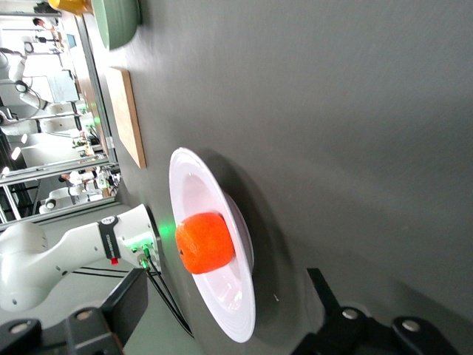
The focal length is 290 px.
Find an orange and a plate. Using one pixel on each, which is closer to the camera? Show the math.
Orange: at (205, 249), depth ≈ 28.8 cm
Plate: at (225, 288), depth ≈ 33.9 cm
Depths: 28.8 < 33.9
Closer: orange
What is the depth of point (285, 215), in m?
0.223
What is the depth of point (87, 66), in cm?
183.9
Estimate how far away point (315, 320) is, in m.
0.125
